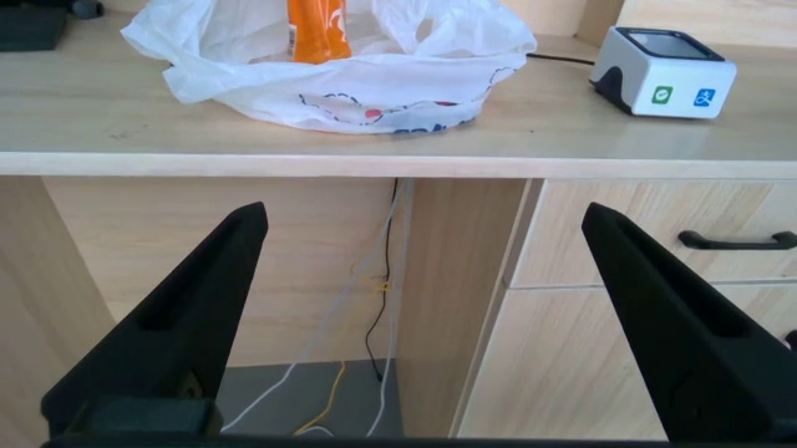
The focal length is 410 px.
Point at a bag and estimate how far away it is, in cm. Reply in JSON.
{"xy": [289, 95], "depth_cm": 31.7}
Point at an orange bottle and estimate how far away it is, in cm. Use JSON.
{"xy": [316, 31], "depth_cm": 40.1}
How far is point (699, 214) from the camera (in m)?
0.391
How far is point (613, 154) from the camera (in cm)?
34.2
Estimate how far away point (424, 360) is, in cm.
79.3
